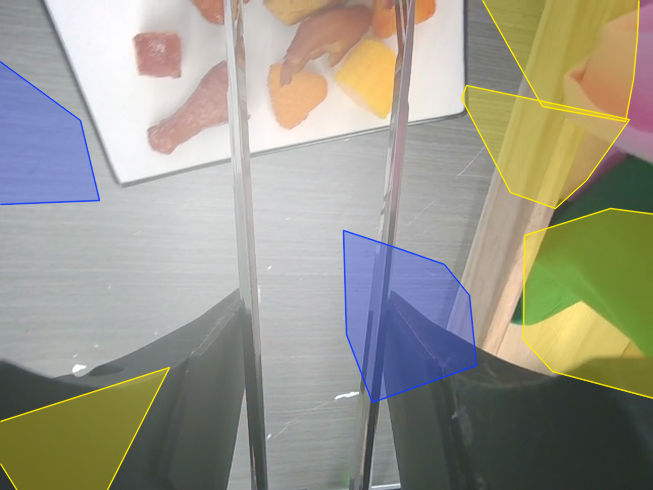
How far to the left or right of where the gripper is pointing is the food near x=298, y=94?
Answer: 1.0cm left, approximately.
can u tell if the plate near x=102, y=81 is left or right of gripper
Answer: Left for the plate near x=102, y=81.
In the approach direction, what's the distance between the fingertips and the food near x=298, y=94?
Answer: It's 12.2cm.
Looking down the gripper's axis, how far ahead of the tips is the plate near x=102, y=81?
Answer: 11.5cm more.
